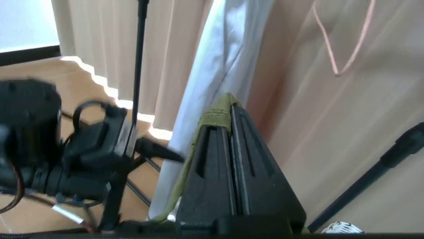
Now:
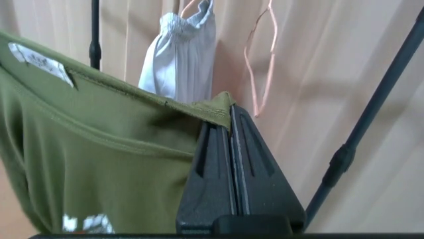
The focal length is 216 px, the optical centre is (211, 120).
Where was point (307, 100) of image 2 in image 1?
[371, 70]
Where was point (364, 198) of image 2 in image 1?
[413, 186]
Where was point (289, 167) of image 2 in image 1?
[332, 142]
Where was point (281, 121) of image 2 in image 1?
[333, 92]
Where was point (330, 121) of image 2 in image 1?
[394, 98]
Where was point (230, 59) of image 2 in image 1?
[287, 15]
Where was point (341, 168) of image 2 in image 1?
[410, 149]
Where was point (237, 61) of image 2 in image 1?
[295, 18]
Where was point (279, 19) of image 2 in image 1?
out of view
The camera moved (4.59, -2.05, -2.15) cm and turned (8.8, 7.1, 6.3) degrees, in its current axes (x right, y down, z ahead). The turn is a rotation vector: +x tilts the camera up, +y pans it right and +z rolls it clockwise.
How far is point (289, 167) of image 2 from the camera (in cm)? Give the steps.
Same point in image 1: (332, 142)
Lens distortion: small
Without the rotation = (332, 142) rotated by (-8.8, -7.1, -6.3) degrees = (305, 162)
Parallax in x = 305 - 289 = 16 px
Pixels from centre = 305 - 211 = 94 px
Depth = (focal length * move right - pixels from centre * move ahead) / parallax = (216 * 4.59 - 94 * (-2.15)) / 16 = (991.44 - (-202.1)) / 16 = 1193.54 / 16 = 74.6 cm
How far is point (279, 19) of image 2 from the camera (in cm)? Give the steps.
Same point in image 1: out of view, so can't triangulate
Depth by eye: about 56.4 cm
